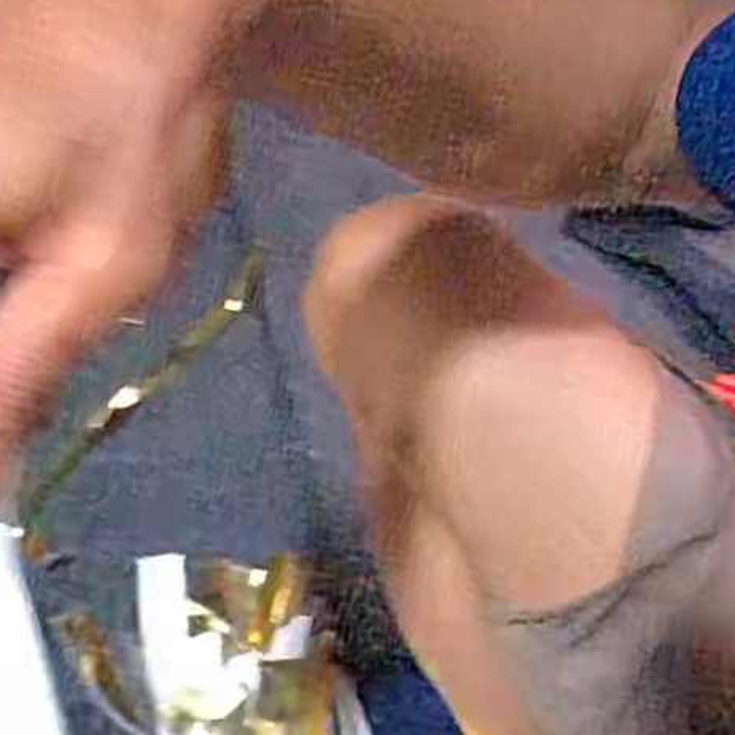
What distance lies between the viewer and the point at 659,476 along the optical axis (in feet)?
1.630

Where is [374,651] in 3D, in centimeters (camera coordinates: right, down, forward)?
(0.4, 19.2, 75.8)

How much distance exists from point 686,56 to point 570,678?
29.0 cm

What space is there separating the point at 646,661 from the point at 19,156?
0.394 meters

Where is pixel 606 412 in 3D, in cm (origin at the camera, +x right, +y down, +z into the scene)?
(10.8, 2.0, 49.9)

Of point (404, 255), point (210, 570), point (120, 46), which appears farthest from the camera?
point (210, 570)

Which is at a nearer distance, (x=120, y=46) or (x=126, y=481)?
(x=120, y=46)

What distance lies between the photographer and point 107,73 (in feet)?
0.707

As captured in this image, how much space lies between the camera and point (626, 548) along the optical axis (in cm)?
49.1

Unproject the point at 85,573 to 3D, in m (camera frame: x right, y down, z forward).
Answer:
(-0.201, 0.146, 0.786)

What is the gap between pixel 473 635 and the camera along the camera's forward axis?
1.712ft

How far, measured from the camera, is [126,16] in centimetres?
22.0

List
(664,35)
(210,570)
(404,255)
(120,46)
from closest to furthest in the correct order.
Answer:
(120,46) → (664,35) → (404,255) → (210,570)

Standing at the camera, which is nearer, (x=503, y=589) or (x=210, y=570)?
(x=503, y=589)

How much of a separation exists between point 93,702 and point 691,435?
439 millimetres

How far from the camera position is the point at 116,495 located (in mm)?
811

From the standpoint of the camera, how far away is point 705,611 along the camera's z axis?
1.657 ft

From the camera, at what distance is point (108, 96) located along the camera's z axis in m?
0.216

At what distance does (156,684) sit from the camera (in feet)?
2.460

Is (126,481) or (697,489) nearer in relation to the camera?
(697,489)

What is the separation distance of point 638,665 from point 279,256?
1.342 feet

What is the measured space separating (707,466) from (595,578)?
0.074 meters

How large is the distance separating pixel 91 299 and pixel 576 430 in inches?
12.50
